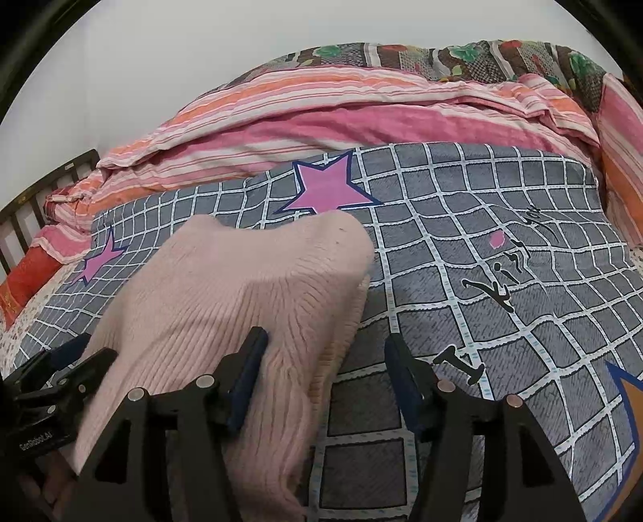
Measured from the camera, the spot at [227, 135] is 32 centimeters away.
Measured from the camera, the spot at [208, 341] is 11 centimeters away.
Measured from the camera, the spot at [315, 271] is 13 centimeters away.
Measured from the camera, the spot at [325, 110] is 29 centimeters away.
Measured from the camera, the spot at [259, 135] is 31 centimeters away.
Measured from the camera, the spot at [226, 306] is 13 centimeters away.
